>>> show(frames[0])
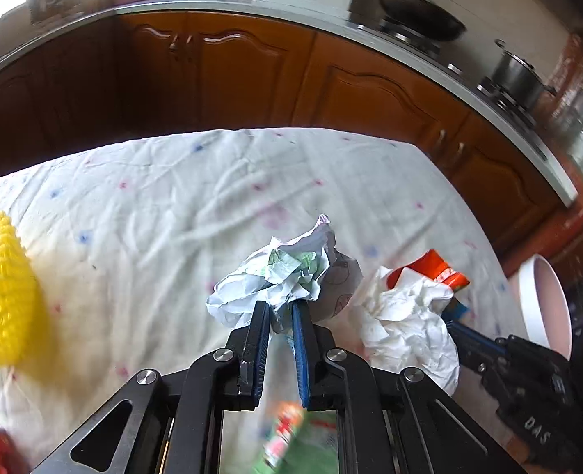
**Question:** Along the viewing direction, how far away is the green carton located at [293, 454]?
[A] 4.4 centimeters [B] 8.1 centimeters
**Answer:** B

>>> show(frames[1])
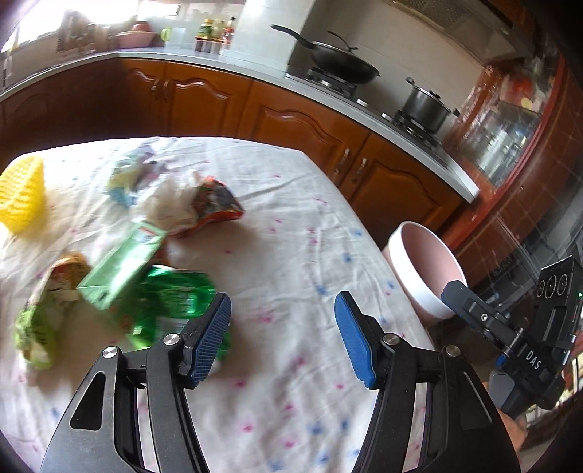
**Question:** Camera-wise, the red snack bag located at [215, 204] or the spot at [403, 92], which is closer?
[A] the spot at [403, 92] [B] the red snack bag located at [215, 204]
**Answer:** B

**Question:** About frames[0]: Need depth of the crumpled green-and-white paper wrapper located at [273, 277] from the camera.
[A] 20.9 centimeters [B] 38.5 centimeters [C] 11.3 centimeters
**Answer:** C

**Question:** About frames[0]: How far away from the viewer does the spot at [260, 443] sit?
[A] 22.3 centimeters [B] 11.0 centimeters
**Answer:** B

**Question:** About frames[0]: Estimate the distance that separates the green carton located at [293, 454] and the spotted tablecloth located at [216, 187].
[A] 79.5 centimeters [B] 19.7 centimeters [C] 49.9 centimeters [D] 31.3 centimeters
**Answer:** B

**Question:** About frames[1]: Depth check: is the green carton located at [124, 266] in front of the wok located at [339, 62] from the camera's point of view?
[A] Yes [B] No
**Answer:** A

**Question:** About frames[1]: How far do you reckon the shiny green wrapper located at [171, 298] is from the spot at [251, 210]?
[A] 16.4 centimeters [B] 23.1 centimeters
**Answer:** A

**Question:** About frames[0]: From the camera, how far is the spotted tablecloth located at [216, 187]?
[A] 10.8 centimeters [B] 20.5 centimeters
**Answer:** B

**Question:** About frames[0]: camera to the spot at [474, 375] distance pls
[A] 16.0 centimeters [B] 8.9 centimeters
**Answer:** A

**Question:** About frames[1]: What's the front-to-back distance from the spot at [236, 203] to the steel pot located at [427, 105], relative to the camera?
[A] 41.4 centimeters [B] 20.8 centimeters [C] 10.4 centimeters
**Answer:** A

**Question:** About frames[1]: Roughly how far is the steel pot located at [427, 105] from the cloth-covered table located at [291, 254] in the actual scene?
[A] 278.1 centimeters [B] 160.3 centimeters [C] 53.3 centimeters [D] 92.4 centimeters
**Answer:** D

